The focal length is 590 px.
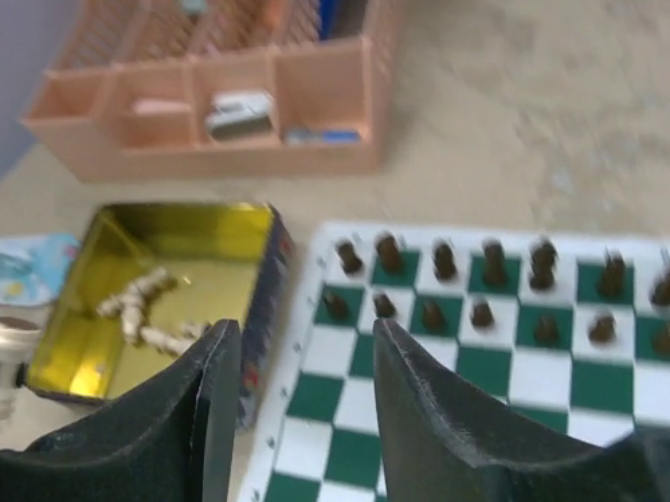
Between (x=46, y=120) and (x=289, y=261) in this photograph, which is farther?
(x=46, y=120)

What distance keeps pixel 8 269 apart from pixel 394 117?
0.40 metres

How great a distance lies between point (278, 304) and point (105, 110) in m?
0.25

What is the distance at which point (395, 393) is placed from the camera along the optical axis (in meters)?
0.11

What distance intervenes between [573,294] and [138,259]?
0.36 meters

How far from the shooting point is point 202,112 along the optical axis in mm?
530

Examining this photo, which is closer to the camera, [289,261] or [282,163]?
[289,261]

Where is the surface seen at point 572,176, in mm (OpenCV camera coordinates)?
(184, -58, 461)

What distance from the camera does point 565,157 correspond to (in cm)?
47.2

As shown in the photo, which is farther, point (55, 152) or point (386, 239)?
point (55, 152)

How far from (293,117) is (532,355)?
28.5 cm

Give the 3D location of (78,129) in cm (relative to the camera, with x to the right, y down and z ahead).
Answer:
(-23.5, -11.1, 52.6)

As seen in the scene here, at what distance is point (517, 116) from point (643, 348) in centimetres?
22.3

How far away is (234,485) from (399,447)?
328mm

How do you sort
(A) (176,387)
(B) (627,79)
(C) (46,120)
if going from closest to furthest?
(A) (176,387) → (B) (627,79) → (C) (46,120)

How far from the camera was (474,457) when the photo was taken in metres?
0.06

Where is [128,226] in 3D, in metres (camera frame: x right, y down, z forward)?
(-0.185, -0.022, 0.516)

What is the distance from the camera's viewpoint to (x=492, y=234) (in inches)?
17.68

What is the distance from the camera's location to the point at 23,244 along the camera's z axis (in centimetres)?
57.2

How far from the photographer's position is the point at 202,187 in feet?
1.82

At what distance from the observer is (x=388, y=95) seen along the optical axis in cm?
54.1

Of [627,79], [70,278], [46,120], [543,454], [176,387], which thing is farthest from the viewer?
[46,120]

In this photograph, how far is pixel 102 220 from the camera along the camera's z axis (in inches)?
19.53
